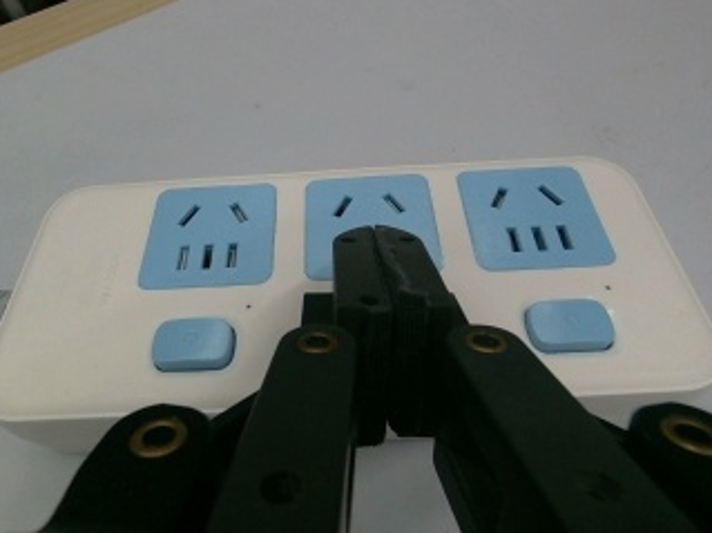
point (492, 81) or point (70, 509) nearer to camera
[A] point (70, 509) [B] point (492, 81)
=> A
Of point (469, 97) and point (465, 498), which has the smaller depth?
[A] point (465, 498) [B] point (469, 97)
=> A
I want to know how far point (465, 498) is from point (492, 81).
[A] 18 centimeters [B] 74 centimeters [C] 37 centimeters
=> A
Give the depth of point (393, 395) relative to the camera.
[A] 68 centimeters [B] 17 centimeters [C] 8 centimeters [D] 34 centimeters
=> C
Which has the larger depth value, point (431, 344) or point (213, 447)?
[A] point (213, 447) [B] point (431, 344)
=> B
how far is it point (393, 395) to point (469, 97)
[A] 16 centimeters [B] 8 centimeters [C] 32 centimeters [D] 4 centimeters
=> A
